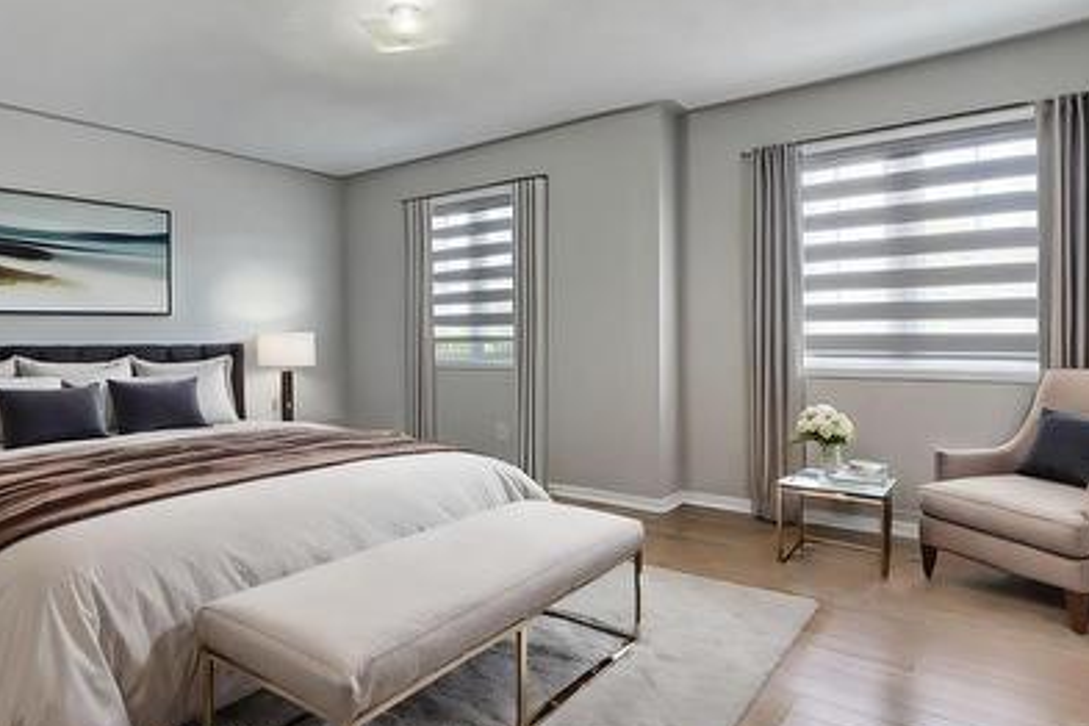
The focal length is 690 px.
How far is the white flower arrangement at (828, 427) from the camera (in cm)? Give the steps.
Edge pixels: (794, 426), (855, 426)
Real size ≈ 32.1 cm
Size in pixels = 855 − 794 = 61 px
Distance from the camera = focal length × real size / size in pixels = 690 × 32.1 / 61 = 363.1 cm
